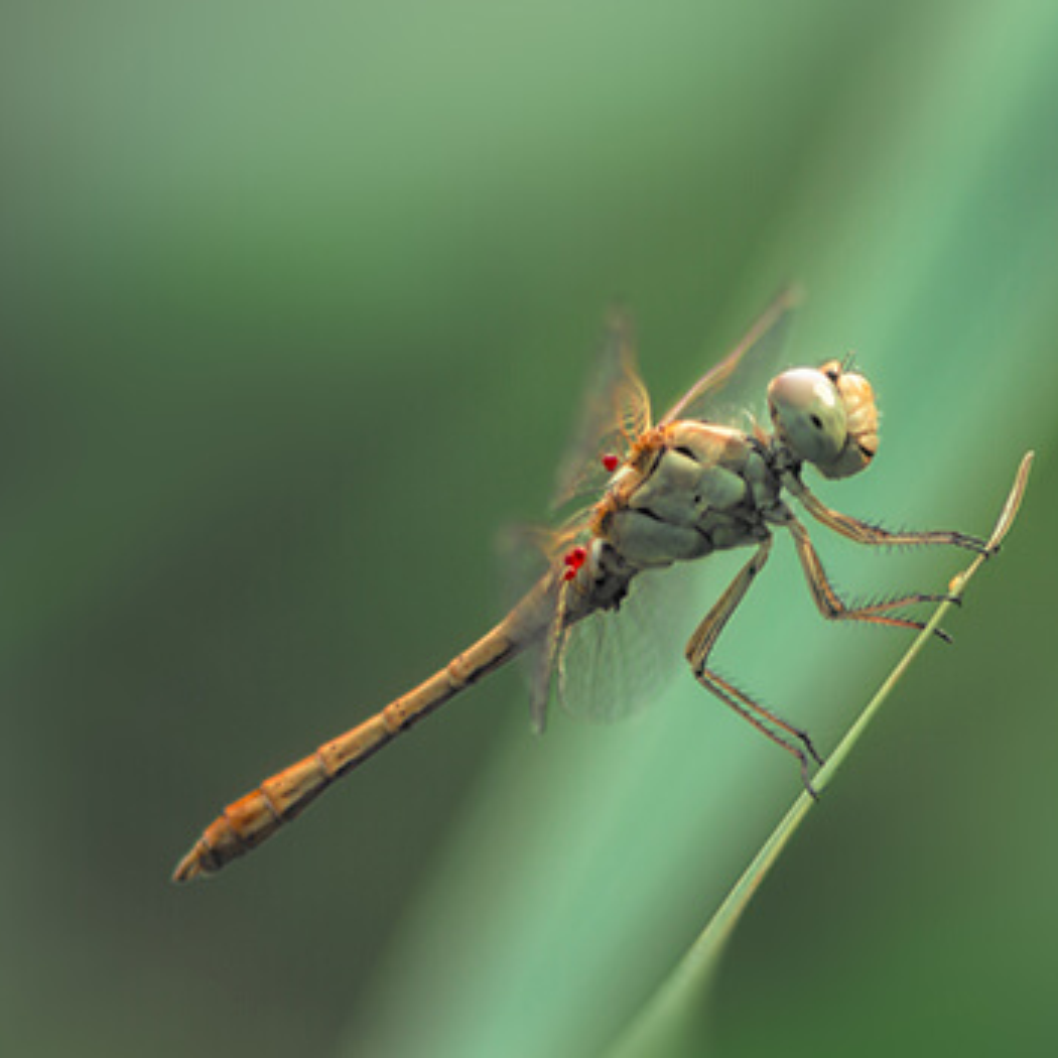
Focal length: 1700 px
Operator: The dragonfly seen at (639, 539): how long? Measure in centimeters.
Robot: 3.9 cm
Operator: What depth would a depth sensor at the camera report for the dragonfly seen at (639, 539)? Measure in centimeters.
Robot: 7.9 cm
